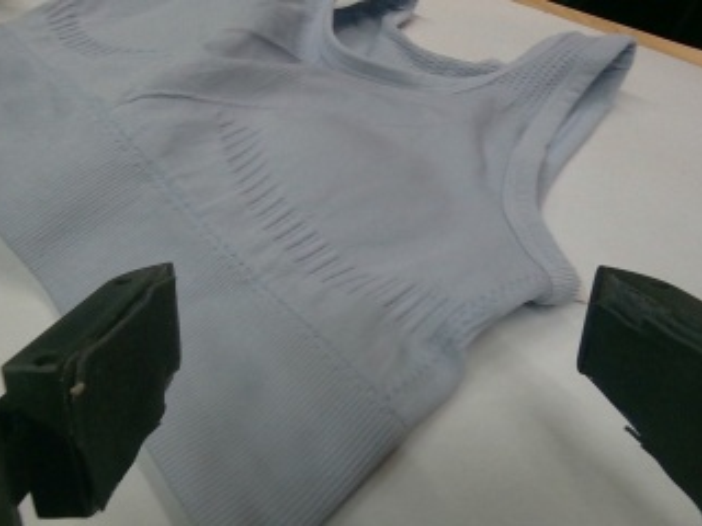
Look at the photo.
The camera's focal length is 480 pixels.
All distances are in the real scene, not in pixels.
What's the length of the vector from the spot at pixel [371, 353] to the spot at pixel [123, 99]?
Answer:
14.6 cm.
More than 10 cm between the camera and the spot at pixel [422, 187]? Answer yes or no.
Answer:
Yes.
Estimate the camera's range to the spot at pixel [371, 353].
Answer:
14.6 cm.
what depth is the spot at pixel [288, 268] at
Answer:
16.3 cm.
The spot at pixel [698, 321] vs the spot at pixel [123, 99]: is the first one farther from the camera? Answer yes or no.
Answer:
No.
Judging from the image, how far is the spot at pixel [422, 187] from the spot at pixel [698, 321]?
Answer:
13.1 cm.
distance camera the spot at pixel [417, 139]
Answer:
22.0 cm.
